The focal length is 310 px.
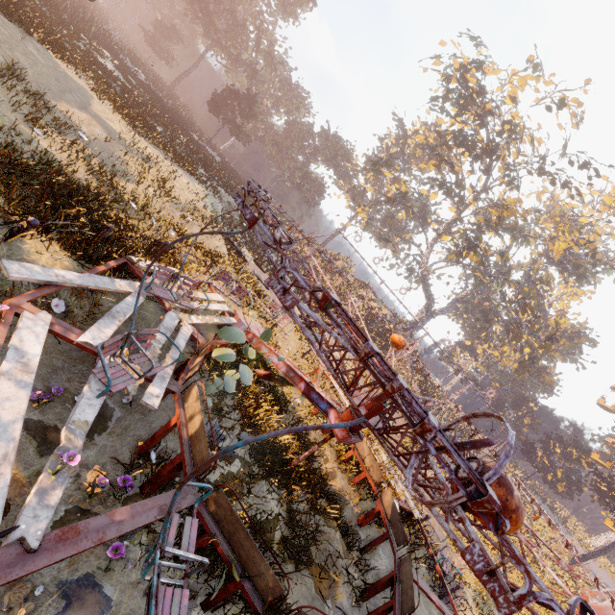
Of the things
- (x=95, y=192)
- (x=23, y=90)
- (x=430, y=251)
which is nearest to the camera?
(x=95, y=192)

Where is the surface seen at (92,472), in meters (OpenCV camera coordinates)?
(-3.20, 2.45, 4.58)

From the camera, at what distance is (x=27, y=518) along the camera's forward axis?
2717mm

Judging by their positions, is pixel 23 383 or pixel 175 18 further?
pixel 175 18

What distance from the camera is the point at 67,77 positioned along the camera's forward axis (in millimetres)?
13172

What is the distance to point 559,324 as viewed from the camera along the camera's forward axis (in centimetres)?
5488

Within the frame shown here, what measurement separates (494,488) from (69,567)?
4619 millimetres

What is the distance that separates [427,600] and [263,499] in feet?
22.5

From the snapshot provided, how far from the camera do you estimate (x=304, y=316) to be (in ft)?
18.4

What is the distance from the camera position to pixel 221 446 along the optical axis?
617 cm

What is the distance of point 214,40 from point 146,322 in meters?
54.3

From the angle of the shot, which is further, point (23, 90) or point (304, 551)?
point (23, 90)

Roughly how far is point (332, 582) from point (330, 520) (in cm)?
113

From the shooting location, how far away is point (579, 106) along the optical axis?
22156 mm

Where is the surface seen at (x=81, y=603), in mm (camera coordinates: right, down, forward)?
(-2449, 3209, 3328)

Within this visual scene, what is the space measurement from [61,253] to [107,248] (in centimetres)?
105

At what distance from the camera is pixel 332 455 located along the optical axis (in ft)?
32.7

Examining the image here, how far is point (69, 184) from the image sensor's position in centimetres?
774

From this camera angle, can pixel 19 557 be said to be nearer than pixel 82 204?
Yes

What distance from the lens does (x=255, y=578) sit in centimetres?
396

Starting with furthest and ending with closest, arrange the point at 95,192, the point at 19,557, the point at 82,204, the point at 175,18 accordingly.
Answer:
the point at 175,18
the point at 95,192
the point at 82,204
the point at 19,557

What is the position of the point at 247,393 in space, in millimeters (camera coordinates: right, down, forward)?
(-1547, 2216, 7922)

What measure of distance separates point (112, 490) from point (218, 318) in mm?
4625
